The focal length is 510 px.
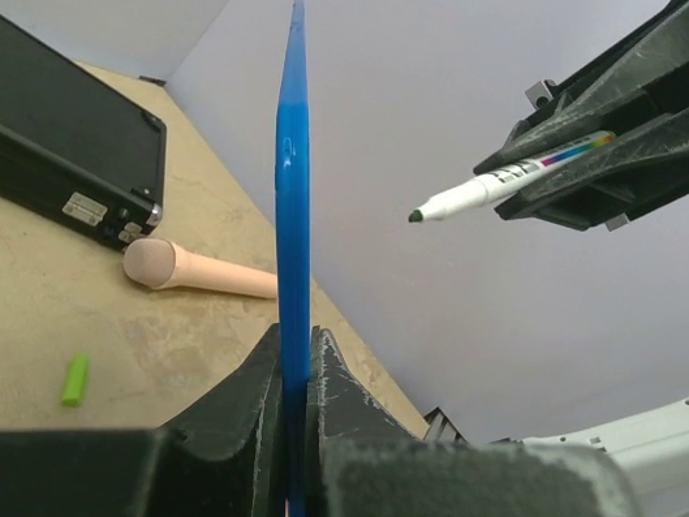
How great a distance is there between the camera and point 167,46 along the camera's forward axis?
83.6cm

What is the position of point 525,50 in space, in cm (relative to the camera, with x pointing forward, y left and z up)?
(69.5, -24.7, 28.4)

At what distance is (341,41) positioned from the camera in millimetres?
787

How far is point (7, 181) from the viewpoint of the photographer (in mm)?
418

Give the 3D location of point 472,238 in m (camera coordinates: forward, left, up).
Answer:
(0.739, -0.184, 0.028)

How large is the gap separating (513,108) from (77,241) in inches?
22.54

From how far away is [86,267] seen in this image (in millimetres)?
448

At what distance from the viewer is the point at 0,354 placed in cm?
33.5

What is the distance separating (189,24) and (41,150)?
51.2 centimetres

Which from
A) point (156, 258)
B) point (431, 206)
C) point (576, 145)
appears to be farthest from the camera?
point (156, 258)

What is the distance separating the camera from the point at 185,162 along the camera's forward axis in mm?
731

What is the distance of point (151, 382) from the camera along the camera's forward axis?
0.417 m

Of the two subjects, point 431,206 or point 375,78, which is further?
point 375,78

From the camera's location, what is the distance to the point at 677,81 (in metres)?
0.192

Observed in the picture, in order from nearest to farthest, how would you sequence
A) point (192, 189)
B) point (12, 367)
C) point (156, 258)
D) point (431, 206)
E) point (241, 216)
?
point (431, 206) < point (12, 367) < point (156, 258) < point (192, 189) < point (241, 216)

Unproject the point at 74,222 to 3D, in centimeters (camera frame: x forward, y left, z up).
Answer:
(45.6, 24.8, 3.3)

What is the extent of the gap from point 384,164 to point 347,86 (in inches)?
5.41

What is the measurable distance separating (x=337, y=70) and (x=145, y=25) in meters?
0.305

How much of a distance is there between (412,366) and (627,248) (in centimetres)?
34.0

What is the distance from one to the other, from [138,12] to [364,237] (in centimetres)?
47.8

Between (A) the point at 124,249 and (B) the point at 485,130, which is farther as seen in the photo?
(B) the point at 485,130

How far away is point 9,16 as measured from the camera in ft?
2.007

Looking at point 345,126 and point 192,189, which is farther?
point 345,126
